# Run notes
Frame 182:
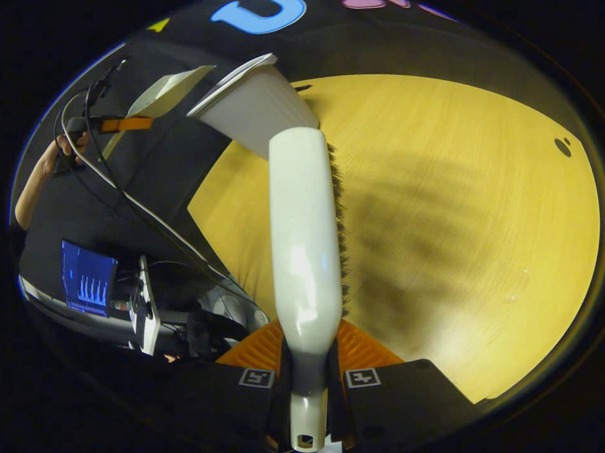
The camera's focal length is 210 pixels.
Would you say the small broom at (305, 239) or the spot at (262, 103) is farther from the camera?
spot at (262, 103)
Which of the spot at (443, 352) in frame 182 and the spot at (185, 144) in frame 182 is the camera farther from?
spot at (185, 144) in frame 182
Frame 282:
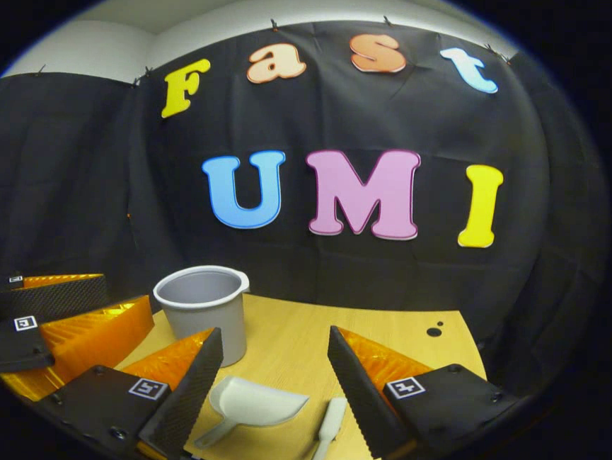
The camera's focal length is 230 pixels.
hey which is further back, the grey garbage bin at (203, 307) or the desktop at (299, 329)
desktop
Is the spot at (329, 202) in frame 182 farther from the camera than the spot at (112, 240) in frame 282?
No
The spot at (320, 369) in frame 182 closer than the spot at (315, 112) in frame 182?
Yes
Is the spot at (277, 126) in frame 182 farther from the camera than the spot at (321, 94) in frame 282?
No
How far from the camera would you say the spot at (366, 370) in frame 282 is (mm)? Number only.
92
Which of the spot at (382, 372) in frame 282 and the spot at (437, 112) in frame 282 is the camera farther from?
spot at (437, 112) in frame 282
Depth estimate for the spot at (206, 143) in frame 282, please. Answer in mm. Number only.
793
